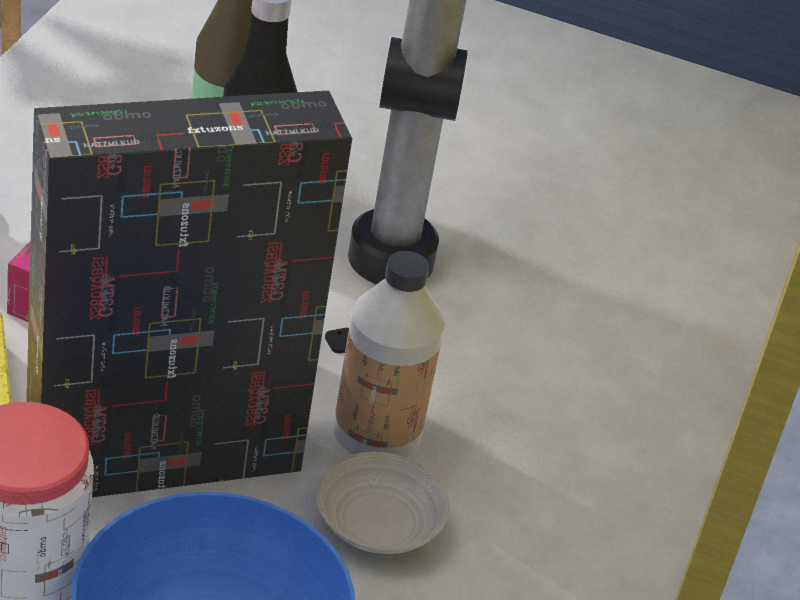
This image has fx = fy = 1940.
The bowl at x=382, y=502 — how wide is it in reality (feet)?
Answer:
0.3
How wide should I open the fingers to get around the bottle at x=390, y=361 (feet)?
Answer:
0.2
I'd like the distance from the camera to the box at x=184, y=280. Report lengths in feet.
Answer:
4.2
